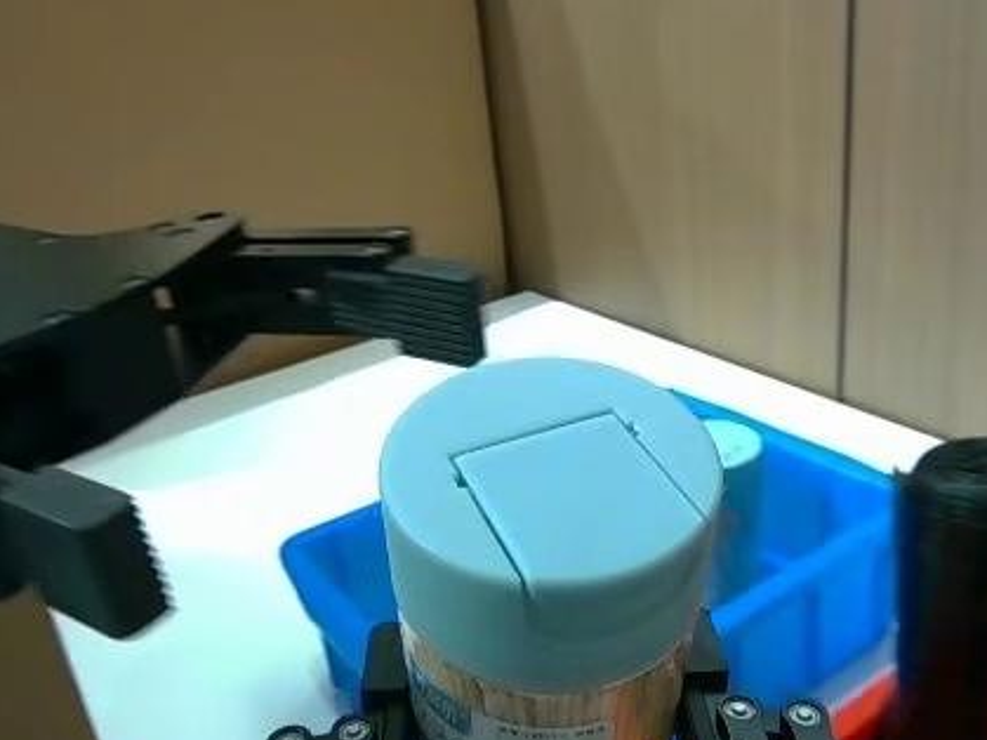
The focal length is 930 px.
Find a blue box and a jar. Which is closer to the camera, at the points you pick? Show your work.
Blue box: pixel (818, 606), depth ≈ 38.3 cm
Jar: pixel (552, 486), depth ≈ 12.1 cm
Compare the depths: 12.1 < 38.3
Closer to the camera: jar
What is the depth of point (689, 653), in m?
0.143
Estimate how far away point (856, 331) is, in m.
0.624
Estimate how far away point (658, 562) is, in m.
0.114
